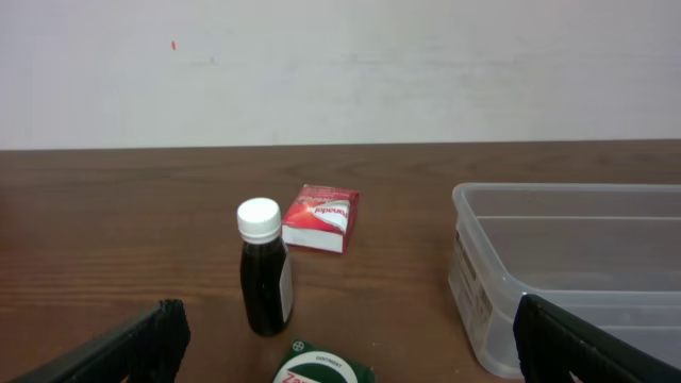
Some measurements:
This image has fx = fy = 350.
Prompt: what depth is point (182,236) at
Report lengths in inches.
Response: 15.6 in

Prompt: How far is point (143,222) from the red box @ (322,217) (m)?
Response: 0.226 m

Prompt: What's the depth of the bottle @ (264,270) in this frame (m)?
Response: 0.250 m

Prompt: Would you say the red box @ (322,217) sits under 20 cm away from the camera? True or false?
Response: false

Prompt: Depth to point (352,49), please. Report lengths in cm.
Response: 53.8 cm

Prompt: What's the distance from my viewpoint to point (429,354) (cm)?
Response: 27.2 cm

